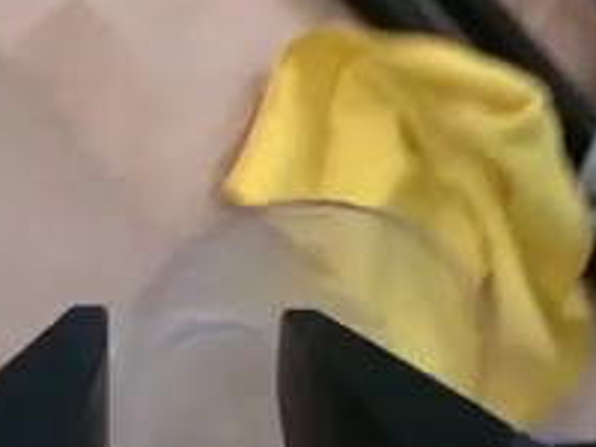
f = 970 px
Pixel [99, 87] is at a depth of 36.0 cm.
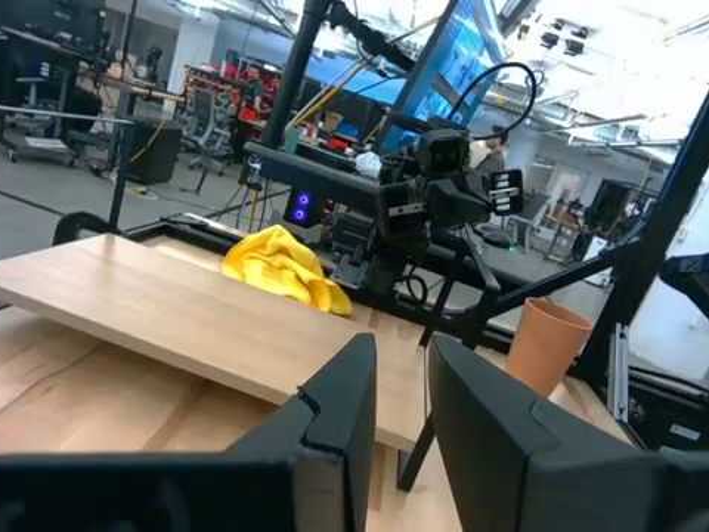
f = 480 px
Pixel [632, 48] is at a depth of 417.3 cm.
